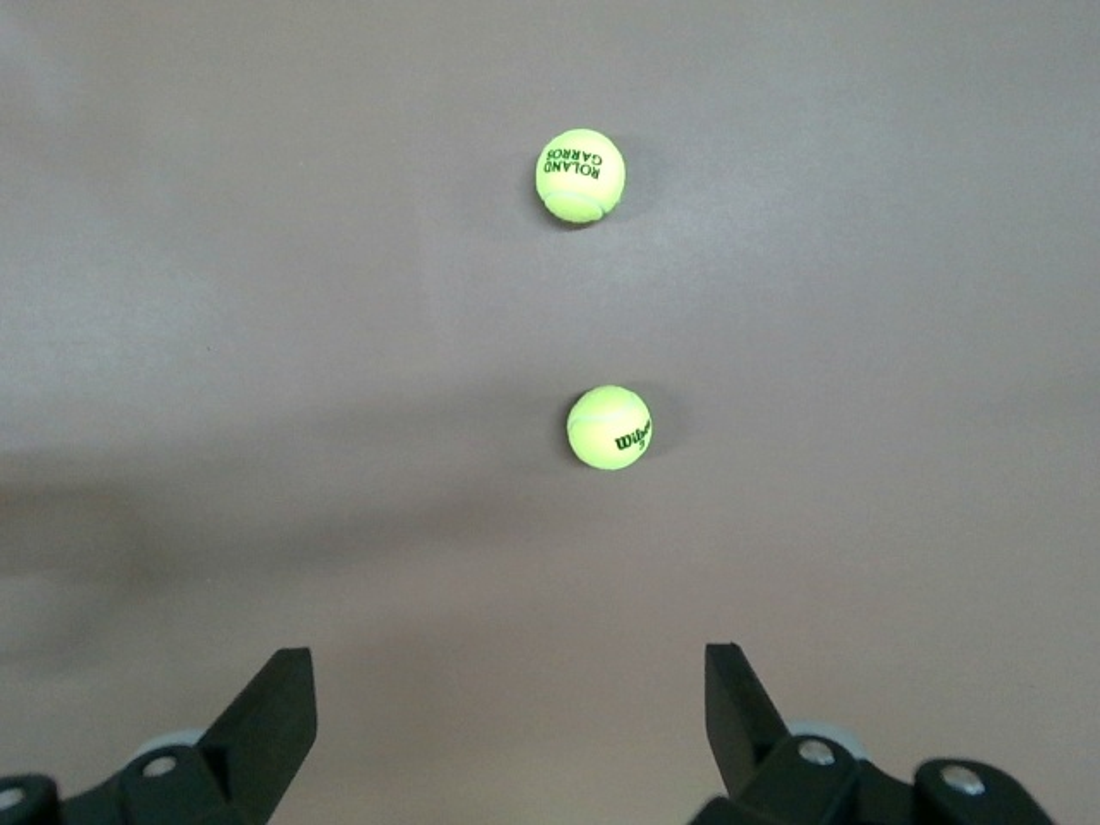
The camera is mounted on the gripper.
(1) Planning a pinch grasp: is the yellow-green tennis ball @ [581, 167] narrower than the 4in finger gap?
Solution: yep
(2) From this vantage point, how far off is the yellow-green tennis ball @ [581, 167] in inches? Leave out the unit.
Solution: 18.8
